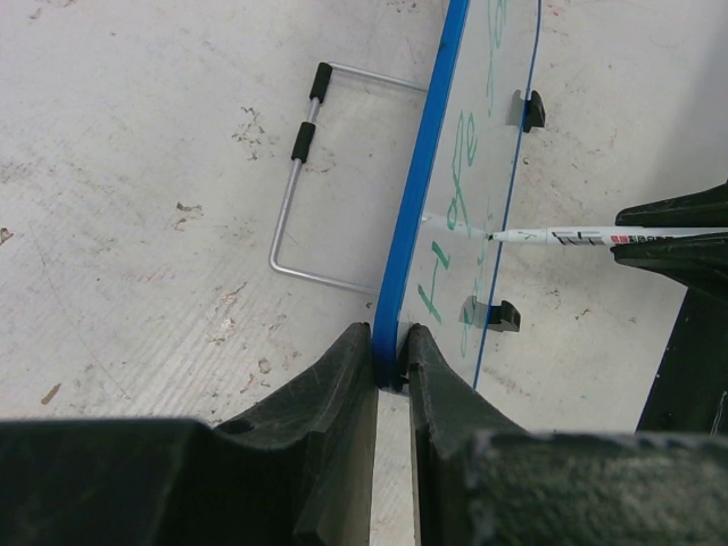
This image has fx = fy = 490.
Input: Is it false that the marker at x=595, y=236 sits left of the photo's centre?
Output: yes
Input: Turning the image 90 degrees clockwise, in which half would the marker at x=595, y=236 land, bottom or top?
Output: bottom
